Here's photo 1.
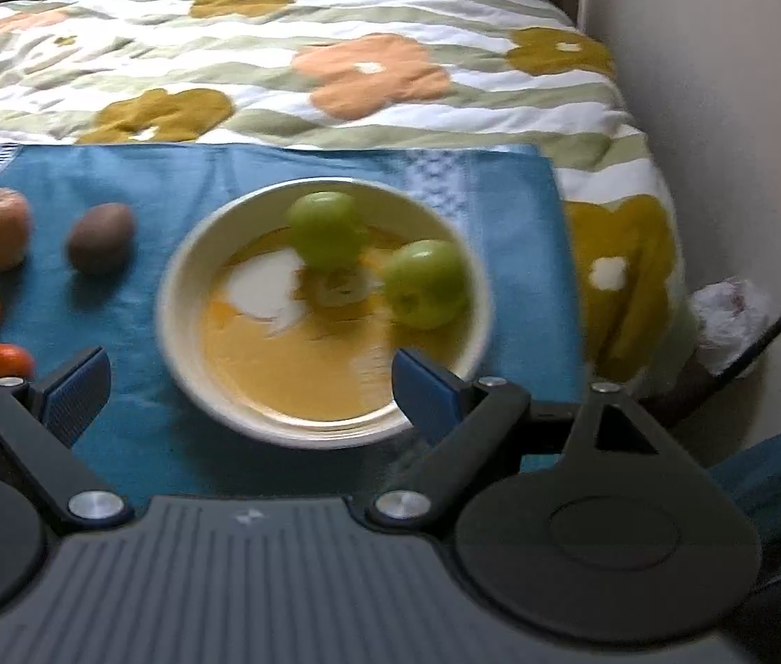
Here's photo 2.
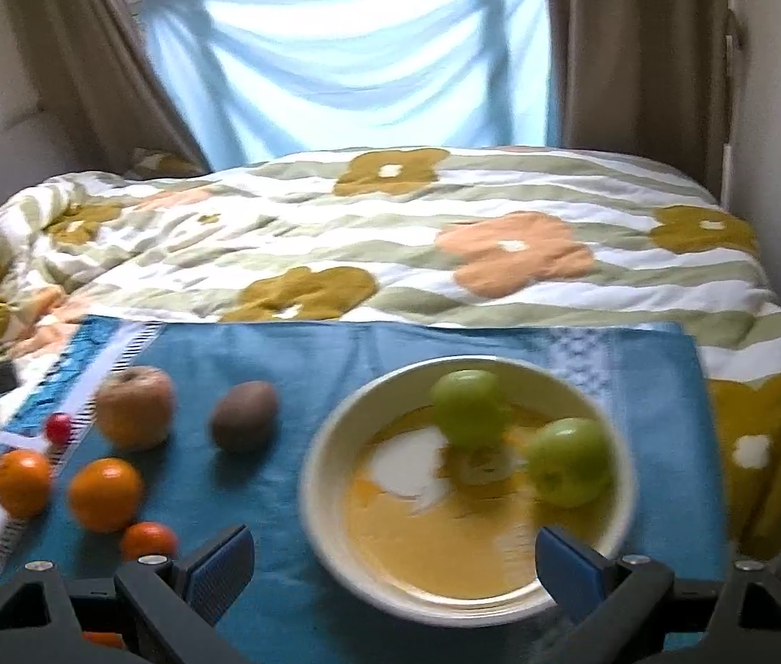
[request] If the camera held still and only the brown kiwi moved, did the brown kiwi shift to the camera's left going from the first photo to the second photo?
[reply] no
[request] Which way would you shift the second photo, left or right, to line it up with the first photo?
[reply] left
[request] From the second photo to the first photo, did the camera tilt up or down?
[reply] down
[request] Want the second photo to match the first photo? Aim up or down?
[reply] down
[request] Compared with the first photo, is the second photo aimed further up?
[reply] yes
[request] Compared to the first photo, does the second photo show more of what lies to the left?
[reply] yes
